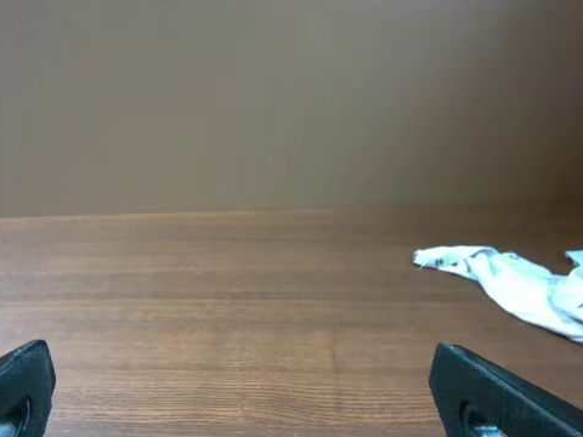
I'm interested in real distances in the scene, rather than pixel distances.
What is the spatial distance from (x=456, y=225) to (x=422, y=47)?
0.245m

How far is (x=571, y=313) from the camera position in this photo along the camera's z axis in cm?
38.1

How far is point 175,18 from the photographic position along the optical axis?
49.0 cm

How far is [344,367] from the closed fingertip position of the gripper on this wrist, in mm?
268

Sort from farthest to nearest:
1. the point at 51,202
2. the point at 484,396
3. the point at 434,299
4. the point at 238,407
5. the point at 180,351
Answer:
the point at 51,202, the point at 434,299, the point at 180,351, the point at 238,407, the point at 484,396

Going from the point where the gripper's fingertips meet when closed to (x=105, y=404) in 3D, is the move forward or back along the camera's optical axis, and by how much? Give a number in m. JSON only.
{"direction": "forward", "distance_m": 0.201}

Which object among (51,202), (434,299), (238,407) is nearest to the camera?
(238,407)

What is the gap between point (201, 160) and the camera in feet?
1.913

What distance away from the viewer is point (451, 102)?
575mm

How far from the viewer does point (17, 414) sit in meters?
0.075

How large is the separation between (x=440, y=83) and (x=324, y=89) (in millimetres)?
158

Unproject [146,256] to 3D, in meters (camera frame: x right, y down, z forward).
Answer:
(-0.188, 0.050, 0.494)

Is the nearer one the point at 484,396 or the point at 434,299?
the point at 484,396

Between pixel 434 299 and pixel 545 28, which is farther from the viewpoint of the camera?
pixel 545 28

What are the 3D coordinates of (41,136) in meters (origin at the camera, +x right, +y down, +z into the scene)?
(-0.369, -0.122, 0.545)

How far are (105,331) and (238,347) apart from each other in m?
0.135

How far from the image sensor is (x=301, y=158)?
594 millimetres

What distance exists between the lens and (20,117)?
20.85 inches

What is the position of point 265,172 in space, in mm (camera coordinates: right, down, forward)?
(-41, -69, 600)

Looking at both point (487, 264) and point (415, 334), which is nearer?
point (415, 334)

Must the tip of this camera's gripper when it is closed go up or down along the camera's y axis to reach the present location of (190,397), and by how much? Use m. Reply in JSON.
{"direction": "down", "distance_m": 0.108}

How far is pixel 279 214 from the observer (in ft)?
2.005

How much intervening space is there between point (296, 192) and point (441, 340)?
318 mm

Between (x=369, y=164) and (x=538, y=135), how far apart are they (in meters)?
0.245

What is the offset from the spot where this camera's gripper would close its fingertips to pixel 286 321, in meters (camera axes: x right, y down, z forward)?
(0.004, 0.067, 0.297)

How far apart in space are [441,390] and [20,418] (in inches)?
3.69

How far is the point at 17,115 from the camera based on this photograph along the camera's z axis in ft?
1.733
